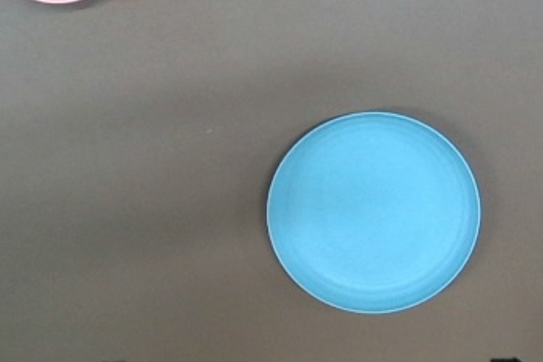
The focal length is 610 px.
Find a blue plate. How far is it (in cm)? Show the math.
Position in the image: (373, 212)
Opposite edges: (265, 213), (480, 213)
Size in pixels = 480 - 265 = 215 px
True size ~ 20.5 cm
Distance = focal length * true size / size in pixels = 610 * 20.5 / 215 = 58.2 cm
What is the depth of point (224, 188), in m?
0.596
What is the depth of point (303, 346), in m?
0.631
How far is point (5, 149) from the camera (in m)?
0.591
